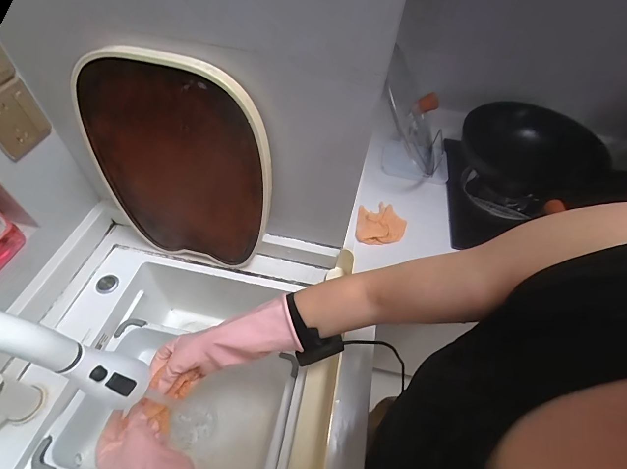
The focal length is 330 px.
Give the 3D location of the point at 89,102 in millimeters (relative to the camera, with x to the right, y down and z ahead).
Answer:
(-310, -183, 452)

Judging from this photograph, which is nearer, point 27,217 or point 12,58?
point 12,58

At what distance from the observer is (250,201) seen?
1.750 feet

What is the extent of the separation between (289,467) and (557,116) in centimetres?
90.5

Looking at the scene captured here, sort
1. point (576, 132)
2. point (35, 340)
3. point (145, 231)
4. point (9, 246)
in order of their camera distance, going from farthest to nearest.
point (576, 132), point (145, 231), point (9, 246), point (35, 340)

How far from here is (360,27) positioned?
295 mm

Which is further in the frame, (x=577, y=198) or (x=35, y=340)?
(x=577, y=198)

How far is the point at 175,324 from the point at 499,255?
75.5 centimetres

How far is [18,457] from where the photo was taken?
0.471m

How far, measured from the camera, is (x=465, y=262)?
0.994ft

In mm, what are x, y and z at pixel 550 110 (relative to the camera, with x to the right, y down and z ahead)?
(547, -288, 757)

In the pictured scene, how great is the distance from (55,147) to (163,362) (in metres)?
0.412

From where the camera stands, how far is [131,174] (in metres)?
0.541

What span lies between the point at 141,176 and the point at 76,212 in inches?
7.66

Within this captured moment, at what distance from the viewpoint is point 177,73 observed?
393mm

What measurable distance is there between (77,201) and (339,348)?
0.557 metres

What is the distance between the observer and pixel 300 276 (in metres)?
0.664

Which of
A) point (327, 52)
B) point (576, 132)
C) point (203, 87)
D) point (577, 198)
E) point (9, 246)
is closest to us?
point (327, 52)

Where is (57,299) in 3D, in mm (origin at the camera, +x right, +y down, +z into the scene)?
(-466, 118, 595)

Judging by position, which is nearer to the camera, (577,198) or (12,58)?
(12,58)

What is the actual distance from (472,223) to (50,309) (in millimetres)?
926

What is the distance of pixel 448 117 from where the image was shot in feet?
3.404

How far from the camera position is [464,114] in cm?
102.3
